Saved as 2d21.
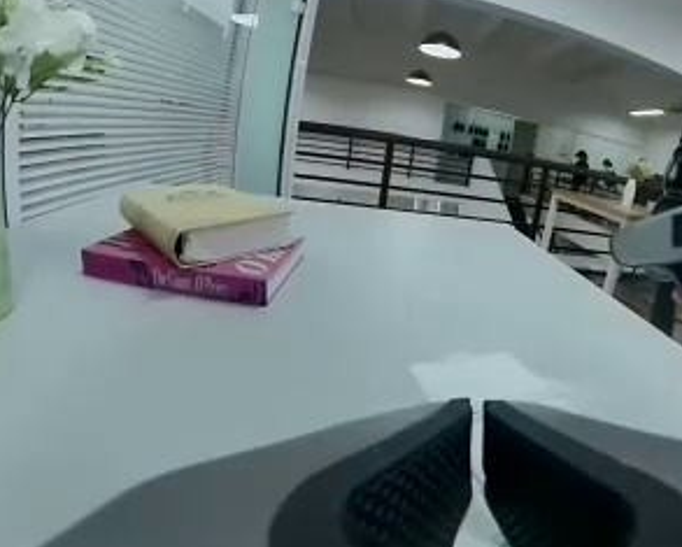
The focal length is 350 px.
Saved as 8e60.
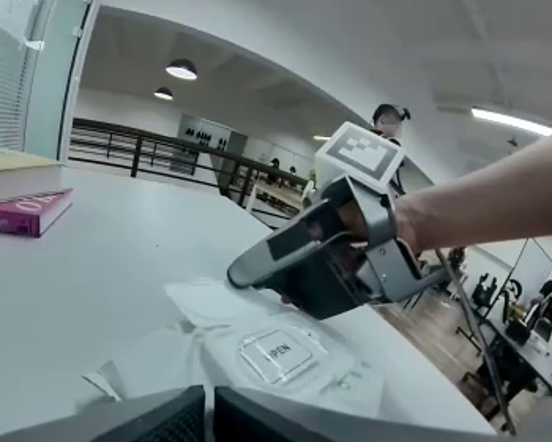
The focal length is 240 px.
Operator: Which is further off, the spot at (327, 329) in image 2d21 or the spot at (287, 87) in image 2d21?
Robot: the spot at (287, 87) in image 2d21
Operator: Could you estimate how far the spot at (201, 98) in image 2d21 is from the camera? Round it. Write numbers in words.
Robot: four feet
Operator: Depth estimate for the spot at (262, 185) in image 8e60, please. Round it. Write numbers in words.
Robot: nine feet
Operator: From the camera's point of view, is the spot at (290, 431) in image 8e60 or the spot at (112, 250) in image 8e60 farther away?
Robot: the spot at (112, 250) in image 8e60
